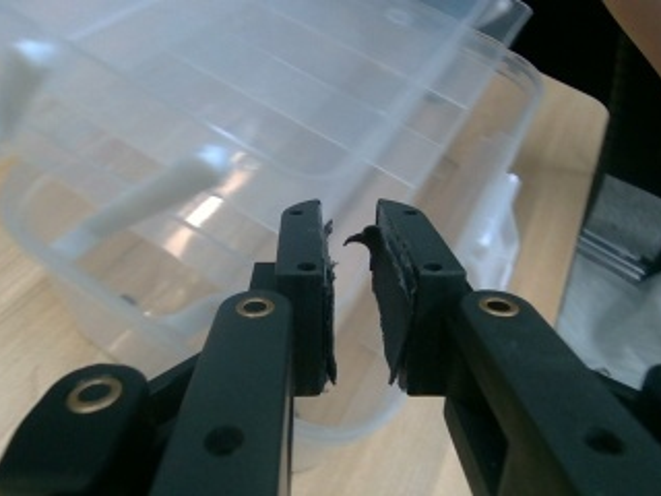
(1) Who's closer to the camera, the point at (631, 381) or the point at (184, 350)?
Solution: The point at (184, 350)
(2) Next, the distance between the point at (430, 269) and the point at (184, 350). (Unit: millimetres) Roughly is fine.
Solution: 109 mm
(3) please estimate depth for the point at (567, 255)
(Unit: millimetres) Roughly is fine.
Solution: 378 mm
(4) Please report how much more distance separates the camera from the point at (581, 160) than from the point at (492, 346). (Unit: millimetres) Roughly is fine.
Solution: 396 mm
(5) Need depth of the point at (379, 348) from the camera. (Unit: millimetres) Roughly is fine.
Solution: 291 mm
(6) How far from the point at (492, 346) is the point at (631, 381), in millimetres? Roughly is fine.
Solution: 314 mm
